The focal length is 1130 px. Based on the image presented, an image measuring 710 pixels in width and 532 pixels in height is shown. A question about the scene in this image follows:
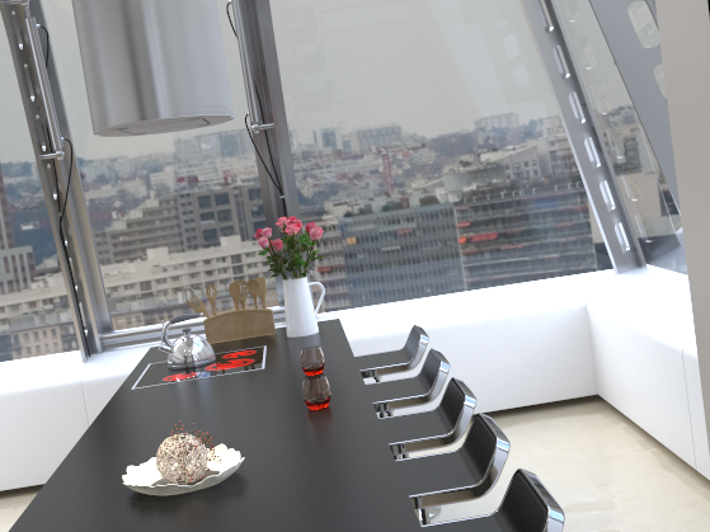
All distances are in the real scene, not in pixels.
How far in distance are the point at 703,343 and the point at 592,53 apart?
4.82 meters

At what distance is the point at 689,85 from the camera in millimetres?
1649

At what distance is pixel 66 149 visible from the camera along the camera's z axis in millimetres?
6707

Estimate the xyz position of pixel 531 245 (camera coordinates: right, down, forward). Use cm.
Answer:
(114, -13, 725)

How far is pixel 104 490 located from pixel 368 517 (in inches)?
37.1

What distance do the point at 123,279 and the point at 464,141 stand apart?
7.49 feet

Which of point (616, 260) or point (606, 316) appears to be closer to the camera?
point (606, 316)

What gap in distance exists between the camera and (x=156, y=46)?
175 inches

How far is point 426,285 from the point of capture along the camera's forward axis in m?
7.27

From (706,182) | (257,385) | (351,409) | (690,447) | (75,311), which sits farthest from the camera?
(75,311)

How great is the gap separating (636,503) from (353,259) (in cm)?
276

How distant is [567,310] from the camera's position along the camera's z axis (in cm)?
683

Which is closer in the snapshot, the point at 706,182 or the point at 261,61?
the point at 706,182

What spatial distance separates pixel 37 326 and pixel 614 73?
12.5 ft

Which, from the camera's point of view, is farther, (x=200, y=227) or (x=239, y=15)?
(x=200, y=227)

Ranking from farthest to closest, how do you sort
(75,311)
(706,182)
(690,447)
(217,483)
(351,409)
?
(75,311) > (690,447) > (351,409) > (217,483) > (706,182)

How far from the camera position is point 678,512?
4.76m

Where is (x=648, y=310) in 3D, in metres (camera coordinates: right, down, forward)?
(1.56, 0.24, 5.95)

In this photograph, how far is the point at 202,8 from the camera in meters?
4.67

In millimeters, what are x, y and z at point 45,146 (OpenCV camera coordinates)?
(-1806, -697, 6637)

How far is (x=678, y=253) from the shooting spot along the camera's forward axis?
253 inches

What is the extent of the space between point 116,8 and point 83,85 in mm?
2281

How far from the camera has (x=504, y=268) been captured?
7.28 m
